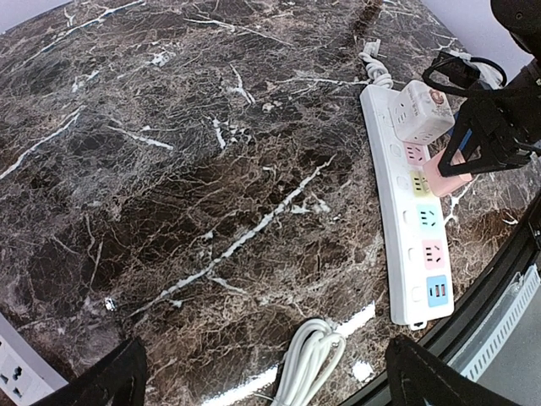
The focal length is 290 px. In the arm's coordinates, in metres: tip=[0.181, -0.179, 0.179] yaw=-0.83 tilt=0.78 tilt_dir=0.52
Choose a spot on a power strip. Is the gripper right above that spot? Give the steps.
Power strip: pixel (414, 227)
Going straight down, the gripper lands at: (228, 324)
Offset right in the image ≈ 0.197 m
Offset up in the image ≈ 0.091 m
Image right, in the arm's axes = (cos(yaw), sin(yaw)) = (cos(-0.83), sin(-0.83)) = (0.675, -0.738)
Image up, in the arm's axes = (-sin(yaw), cos(yaw)) = (0.738, 0.675)
Move = offset right × image right + offset up × image up = 0.197 × (0.675, -0.738) + 0.091 × (0.738, 0.675) = (0.200, -0.084) m
Goal = tip + move = (0.181, -0.179) + (0.200, -0.084) = (0.381, -0.263) m
Distance to move = √(0.200² + (-0.084)²) = 0.217 m
Lined up (within 0.02 m)? 0.217 ≥ 0.02, so no
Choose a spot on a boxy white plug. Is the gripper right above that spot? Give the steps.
Boxy white plug: pixel (421, 113)
Going straight down, the gripper lands at: (228, 324)
Offset right in the image ≈ 0.193 m
Offset up in the image ≈ 0.203 m
Image right, in the arm's axes = (cos(yaw), sin(yaw)) = (cos(-0.83), sin(-0.83)) = (0.675, -0.738)
Image up, in the arm's axes = (-sin(yaw), cos(yaw)) = (0.738, 0.675)
Move = offset right × image right + offset up × image up = 0.193 × (0.675, -0.738) + 0.203 × (0.738, 0.675) = (0.280, -0.005) m
Goal = tip + move = (0.181, -0.179) + (0.280, -0.005) = (0.461, -0.184) m
Distance to move = √(0.280² + (-0.005)²) = 0.280 m
Lined up (within 0.02 m)? 0.280 ≥ 0.02, so no
